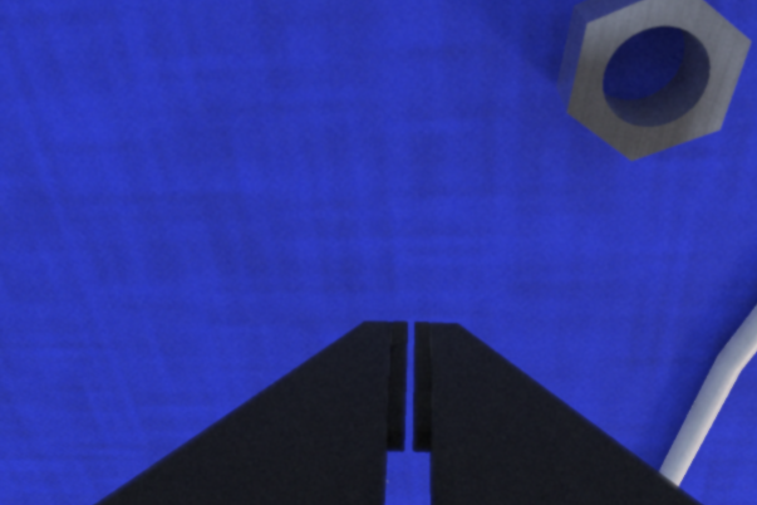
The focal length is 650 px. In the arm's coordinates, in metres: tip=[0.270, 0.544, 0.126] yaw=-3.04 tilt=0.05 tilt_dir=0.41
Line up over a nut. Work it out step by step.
Nut: at (686, 92)
Where the gripper would land: (421, 217)
Error right in the picture ~ 0.045 m
Error up in the picture ~ 0.032 m
Picture right, in the arm's axes = (cos(yaw), sin(yaw)) = (cos(-3.04), sin(-3.04)) = (-0.995, -0.101)
Picture up, in the arm's axes = (-sin(yaw), cos(yaw)) = (0.101, -0.995)
Move = error right * picture right + error up * picture up = 0.045 * (-0.995, -0.101) + 0.032 * (0.101, -0.995) = (-0.042, -0.036) m
New position = tip + move = (0.270, 0.544) + (-0.042, -0.036) = (0.228, 0.508) m
Distance to move = sqrt((-0.042)**2 + (-0.036)**2) = 0.055 m
Lined up before moving (within 0.02 m)? 0.055 >= 0.02, so no
